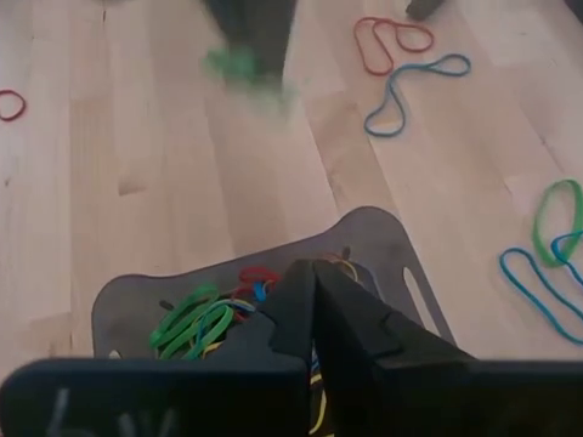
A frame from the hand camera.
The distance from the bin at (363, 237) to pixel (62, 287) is 24.8 cm.
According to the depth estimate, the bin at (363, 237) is 26.7 cm from the camera.
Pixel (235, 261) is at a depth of 27.9 cm.
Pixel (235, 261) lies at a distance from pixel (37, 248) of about 19.0 cm.
